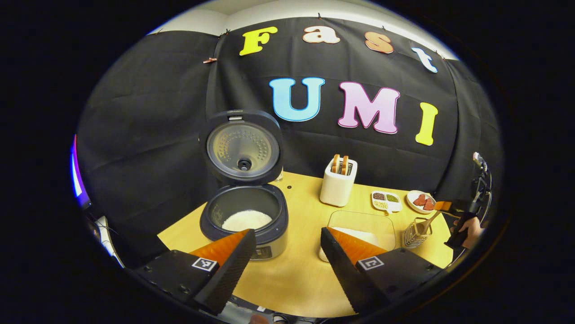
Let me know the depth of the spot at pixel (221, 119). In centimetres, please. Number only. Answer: 30.0
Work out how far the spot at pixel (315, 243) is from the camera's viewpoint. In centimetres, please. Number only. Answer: 38.3
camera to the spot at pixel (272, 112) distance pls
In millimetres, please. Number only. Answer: 848
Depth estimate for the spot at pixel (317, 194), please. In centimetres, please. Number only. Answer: 65.5
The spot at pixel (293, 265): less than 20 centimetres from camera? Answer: no
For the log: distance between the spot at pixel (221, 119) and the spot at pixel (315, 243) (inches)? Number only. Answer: 18.8
